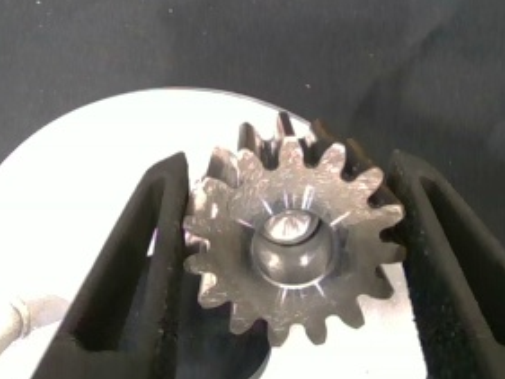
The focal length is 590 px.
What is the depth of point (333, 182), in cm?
10.5
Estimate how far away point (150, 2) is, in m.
0.150
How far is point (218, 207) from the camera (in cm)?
10.8
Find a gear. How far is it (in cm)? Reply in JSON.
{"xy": [293, 207], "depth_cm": 10.7}
